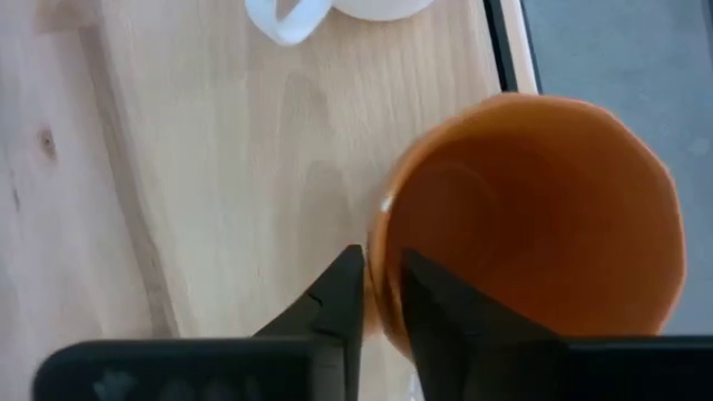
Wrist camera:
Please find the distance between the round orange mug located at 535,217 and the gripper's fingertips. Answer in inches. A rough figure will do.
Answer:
3
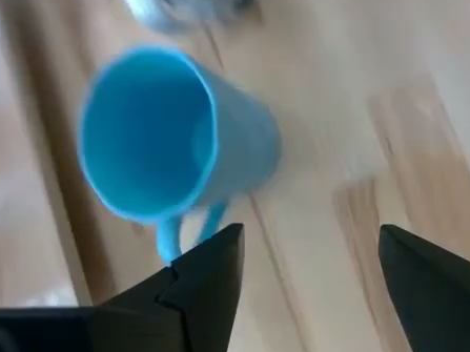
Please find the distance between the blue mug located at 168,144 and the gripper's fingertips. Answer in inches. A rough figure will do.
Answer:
6
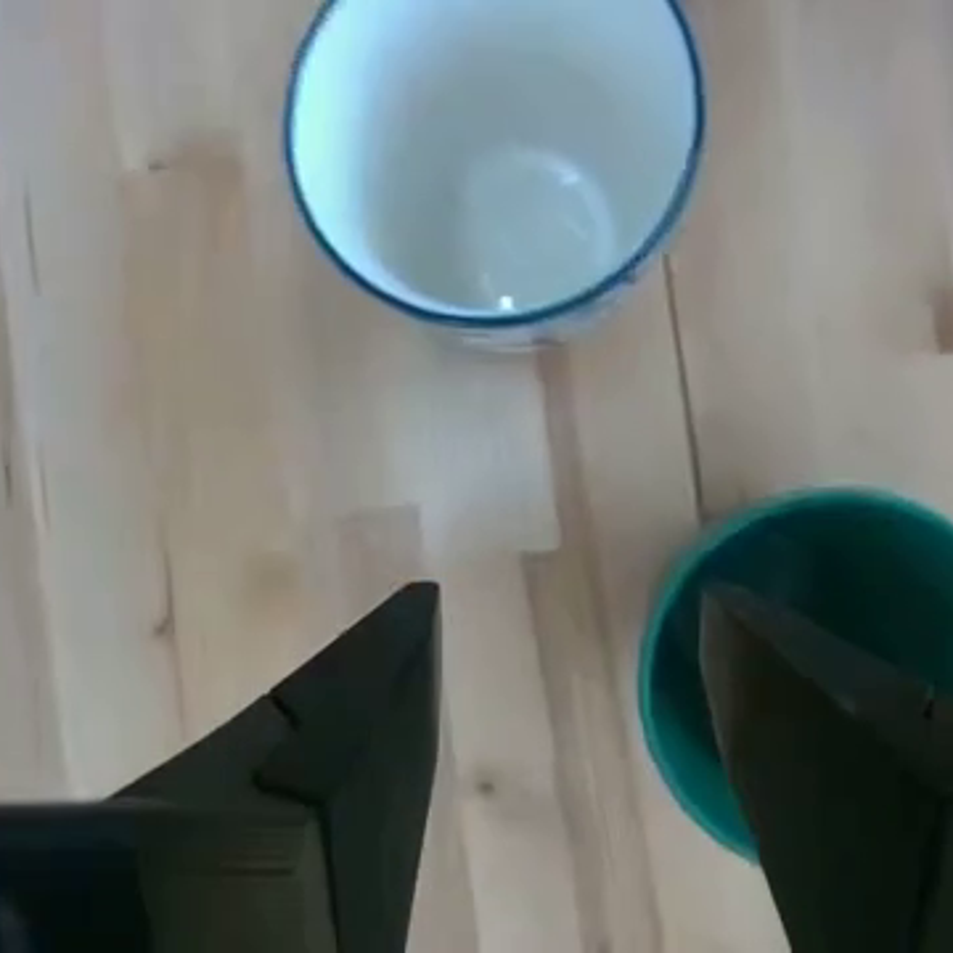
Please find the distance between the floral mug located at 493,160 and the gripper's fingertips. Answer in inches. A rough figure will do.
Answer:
8
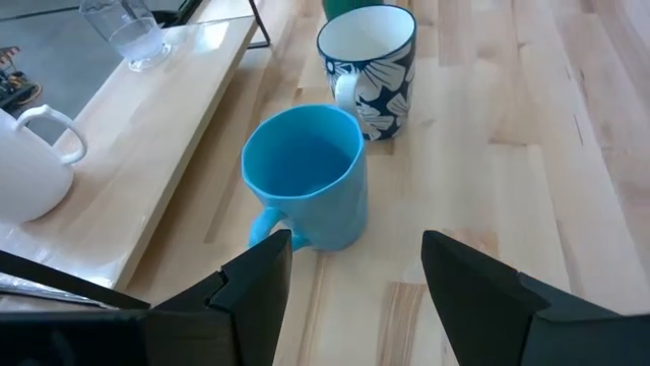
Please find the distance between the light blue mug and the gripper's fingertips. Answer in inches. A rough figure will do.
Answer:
8
